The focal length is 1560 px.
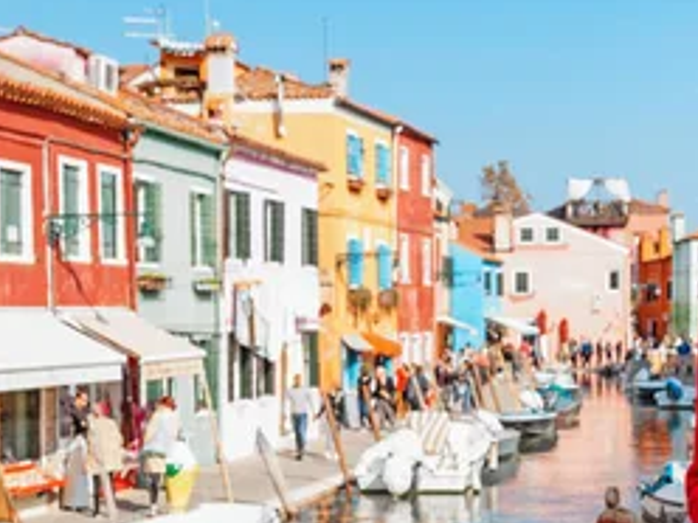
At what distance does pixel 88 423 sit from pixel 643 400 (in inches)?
1487

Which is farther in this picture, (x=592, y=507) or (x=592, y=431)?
(x=592, y=431)

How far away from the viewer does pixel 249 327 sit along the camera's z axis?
30451 millimetres

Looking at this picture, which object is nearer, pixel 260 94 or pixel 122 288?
pixel 122 288

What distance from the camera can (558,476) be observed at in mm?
31332

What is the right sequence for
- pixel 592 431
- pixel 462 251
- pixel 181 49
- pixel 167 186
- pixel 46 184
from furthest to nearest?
1. pixel 462 251
2. pixel 592 431
3. pixel 181 49
4. pixel 167 186
5. pixel 46 184

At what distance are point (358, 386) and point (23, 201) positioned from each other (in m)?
18.4

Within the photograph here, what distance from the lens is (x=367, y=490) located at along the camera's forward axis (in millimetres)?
26951

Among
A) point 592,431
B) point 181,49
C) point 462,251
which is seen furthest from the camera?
point 462,251

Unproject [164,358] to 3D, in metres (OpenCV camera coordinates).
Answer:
(-2.82, 1.50, 24.21)

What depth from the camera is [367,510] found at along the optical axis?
82.4ft

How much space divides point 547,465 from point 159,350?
12.4 metres

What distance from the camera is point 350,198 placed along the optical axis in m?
40.4

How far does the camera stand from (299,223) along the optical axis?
35454mm

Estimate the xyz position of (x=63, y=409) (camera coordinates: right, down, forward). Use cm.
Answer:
(-414, 216, 2304)

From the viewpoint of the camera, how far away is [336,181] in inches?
1549

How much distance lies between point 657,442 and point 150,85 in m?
15.3

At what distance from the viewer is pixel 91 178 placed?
24028 millimetres

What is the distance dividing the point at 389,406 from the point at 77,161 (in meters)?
16.8

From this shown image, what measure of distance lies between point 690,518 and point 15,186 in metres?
20.0

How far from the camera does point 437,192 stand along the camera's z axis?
59.5 metres

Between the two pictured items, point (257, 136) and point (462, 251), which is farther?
point (462, 251)

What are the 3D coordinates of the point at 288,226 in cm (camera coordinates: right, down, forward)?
(-132, -76, 3465)
